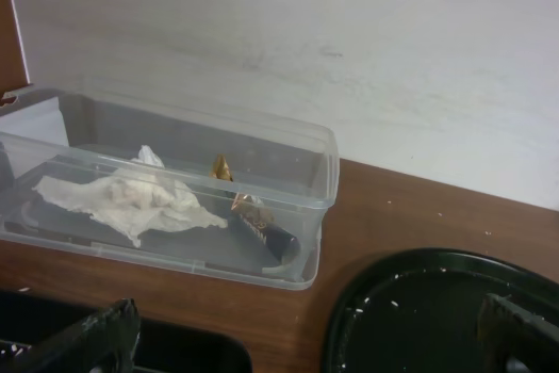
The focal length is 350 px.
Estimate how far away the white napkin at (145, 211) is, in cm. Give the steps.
Physical size ≈ 15.4 cm
Opposite edges: (37, 185), (208, 226)
Size in the image = √((208 - 37)² + (226 - 185)²) = 176 px
Depth = focal length · physical size / size in the image = 350 · 15.4 / 176 = 30.6 cm
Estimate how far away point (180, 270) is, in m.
0.323
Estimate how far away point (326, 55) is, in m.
0.550
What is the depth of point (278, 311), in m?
0.309
